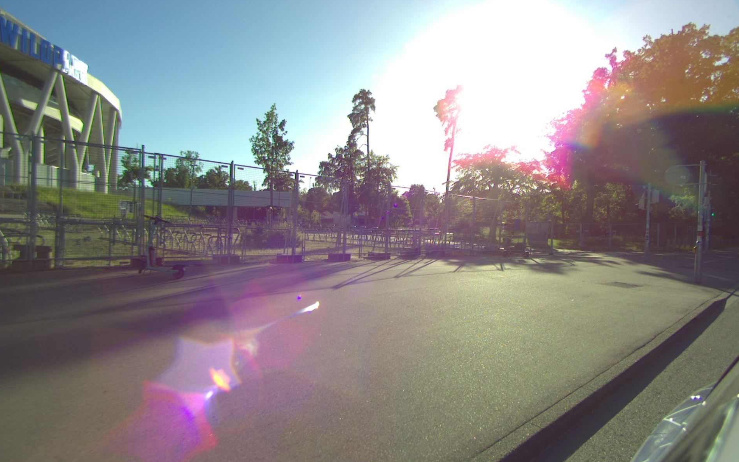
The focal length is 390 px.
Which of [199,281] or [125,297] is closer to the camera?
[125,297]

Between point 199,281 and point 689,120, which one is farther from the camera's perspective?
point 689,120

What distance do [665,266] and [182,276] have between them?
16473 mm

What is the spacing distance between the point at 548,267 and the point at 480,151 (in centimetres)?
3486

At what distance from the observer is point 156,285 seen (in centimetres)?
685

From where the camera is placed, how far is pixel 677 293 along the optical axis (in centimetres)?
846

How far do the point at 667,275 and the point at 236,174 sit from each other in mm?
13370

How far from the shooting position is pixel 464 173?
4540cm

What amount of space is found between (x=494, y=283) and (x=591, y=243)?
96.5 ft

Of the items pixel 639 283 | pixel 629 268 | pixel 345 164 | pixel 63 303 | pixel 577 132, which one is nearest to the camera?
pixel 63 303

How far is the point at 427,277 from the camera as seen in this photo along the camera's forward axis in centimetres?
904

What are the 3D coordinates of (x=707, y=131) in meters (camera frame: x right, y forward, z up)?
(22.66, 26.06, 6.40)

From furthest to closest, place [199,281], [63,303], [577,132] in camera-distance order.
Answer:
[577,132], [199,281], [63,303]

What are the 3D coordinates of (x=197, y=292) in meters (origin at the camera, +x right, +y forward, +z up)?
(-2.85, 6.38, -0.98)

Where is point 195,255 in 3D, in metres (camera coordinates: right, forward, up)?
(-5.37, 11.86, -0.71)

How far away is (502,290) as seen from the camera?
25.8 ft

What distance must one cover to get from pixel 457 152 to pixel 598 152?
1706 cm

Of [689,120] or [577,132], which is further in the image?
[577,132]

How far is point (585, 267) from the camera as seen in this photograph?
1315 centimetres

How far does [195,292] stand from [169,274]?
220 cm

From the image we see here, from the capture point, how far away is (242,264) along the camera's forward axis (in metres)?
10.4

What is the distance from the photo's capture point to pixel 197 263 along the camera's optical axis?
10122mm

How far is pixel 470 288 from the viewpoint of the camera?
7927 mm
